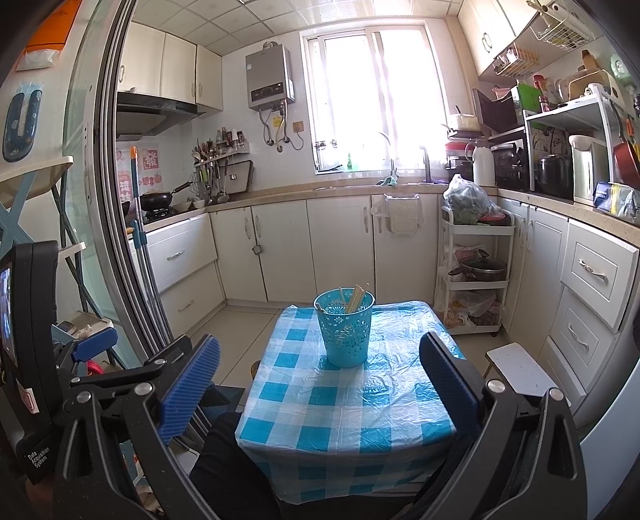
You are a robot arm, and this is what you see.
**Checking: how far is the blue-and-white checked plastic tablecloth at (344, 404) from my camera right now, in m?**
0.441 m

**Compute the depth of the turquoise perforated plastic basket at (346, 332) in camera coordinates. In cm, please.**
50.6 cm

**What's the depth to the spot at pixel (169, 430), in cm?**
6.2 cm

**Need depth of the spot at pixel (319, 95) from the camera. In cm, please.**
163.1 cm

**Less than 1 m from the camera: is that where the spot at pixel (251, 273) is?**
no

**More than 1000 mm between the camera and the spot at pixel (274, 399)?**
no

